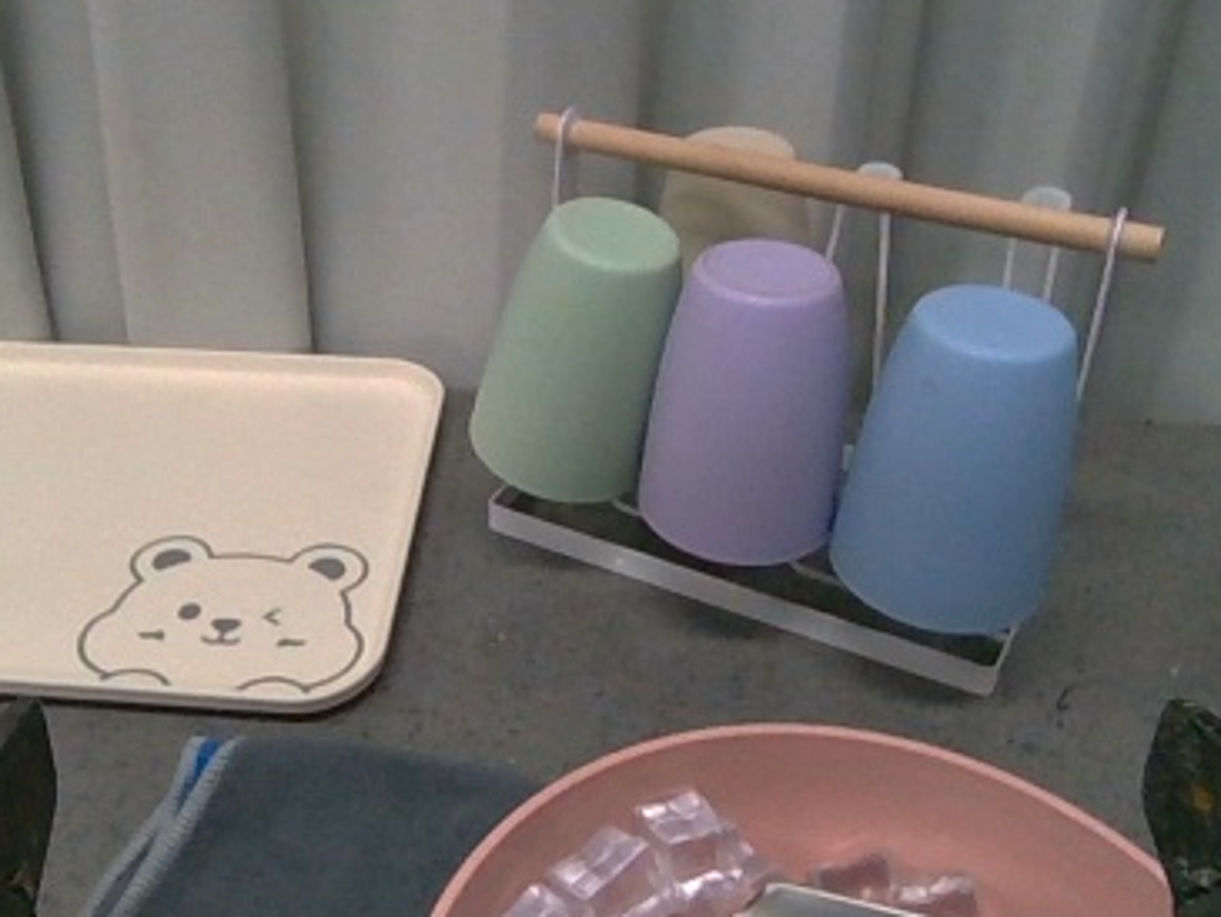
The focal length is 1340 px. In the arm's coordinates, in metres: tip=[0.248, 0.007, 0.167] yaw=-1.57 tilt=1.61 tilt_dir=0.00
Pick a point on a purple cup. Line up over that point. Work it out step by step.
Purple cup: pixel (747, 420)
Where the gripper would land: below the image
Error right in the image ≈ 0.088 m
Error up in the image ≈ 0.348 m
Image right, in the arm's axes = (cos(yaw), sin(yaw)) = (cos(-1.57), sin(-1.57)) = (0.001, -1.000)
Image up, in the arm's axes = (-sin(yaw), cos(yaw)) = (1.000, 0.001)
Move = error right × image right + error up × image up = 0.088 × (0.001, -1.000) + 0.348 × (1.000, 0.001) = (0.348, -0.088) m
Target = tip + move = (0.248, 0.007) + (0.348, -0.088) = (0.596, -0.081) m
Length of the move = √(0.348² + (-0.088)²) = 0.359 m
Lined up already (within 0.02 m)? 0.359 ≥ 0.02, so no
